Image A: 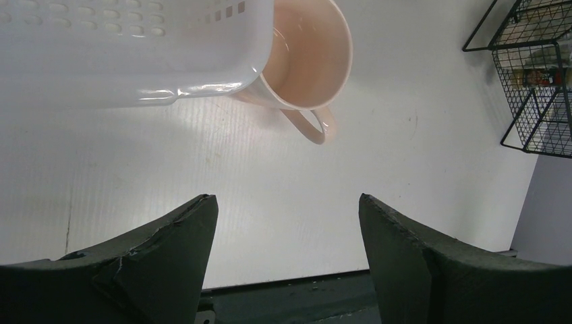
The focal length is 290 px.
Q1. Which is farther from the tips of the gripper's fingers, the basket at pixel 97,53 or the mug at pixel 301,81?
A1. the basket

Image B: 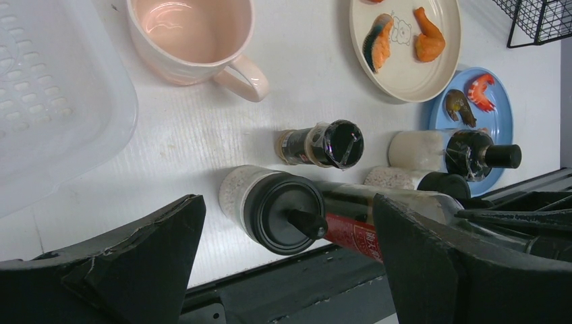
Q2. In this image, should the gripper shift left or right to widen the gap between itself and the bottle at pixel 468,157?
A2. left

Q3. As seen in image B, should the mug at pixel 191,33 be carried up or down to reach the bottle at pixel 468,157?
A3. down

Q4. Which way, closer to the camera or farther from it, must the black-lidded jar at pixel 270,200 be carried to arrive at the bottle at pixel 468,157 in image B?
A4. farther

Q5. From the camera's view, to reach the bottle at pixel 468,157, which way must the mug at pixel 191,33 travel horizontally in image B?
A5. right

